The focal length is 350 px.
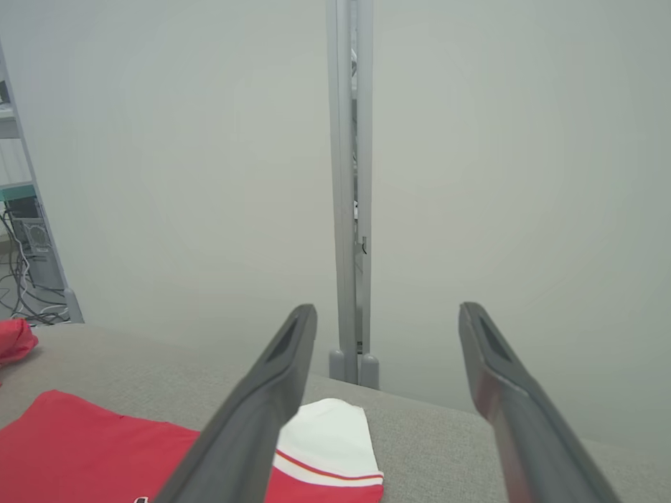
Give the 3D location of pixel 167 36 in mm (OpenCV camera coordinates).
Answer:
(-314, -406, 740)

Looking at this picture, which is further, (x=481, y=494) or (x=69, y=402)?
(x=69, y=402)

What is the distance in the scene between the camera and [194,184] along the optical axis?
2.670 ft

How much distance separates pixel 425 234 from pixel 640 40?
1.247 ft

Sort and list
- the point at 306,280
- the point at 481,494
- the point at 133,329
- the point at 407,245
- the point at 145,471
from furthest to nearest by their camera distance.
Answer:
the point at 133,329, the point at 306,280, the point at 407,245, the point at 145,471, the point at 481,494

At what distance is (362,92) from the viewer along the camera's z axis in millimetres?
600

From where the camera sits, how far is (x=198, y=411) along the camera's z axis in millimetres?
406

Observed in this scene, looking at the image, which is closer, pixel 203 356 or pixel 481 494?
pixel 481 494

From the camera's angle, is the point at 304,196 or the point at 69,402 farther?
the point at 304,196

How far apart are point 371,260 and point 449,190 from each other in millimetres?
198

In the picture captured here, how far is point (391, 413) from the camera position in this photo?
0.404m

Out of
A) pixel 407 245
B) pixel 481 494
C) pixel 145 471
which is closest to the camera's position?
pixel 481 494

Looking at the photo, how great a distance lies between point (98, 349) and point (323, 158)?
468 millimetres

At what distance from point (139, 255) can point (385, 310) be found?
662 millimetres

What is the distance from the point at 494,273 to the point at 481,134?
221mm

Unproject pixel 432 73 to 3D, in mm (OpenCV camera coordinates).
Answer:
(147, -268, 539)

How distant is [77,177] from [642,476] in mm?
1254

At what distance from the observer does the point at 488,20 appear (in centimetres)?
48.4

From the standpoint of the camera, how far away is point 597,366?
1.678 ft

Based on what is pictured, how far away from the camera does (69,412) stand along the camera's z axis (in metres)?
0.395

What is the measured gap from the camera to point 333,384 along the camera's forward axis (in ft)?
1.562

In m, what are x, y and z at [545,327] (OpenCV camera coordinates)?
(0.348, 0.125, 0.541)

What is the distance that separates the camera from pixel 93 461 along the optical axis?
1.104 feet
